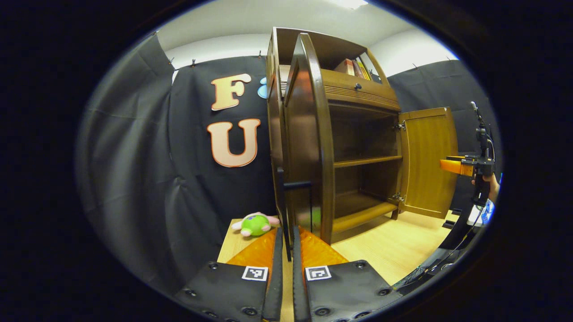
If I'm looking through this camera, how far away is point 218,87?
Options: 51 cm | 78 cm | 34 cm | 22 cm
78 cm
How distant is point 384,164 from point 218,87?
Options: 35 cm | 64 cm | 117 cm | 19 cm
117 cm
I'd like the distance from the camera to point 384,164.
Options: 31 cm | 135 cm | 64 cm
64 cm
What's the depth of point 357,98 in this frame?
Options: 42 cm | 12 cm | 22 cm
42 cm
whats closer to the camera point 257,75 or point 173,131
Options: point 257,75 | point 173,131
point 173,131
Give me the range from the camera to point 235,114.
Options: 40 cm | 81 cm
81 cm
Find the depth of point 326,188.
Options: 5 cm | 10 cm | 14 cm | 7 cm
14 cm
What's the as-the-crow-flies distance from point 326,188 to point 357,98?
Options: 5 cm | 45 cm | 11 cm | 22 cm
45 cm
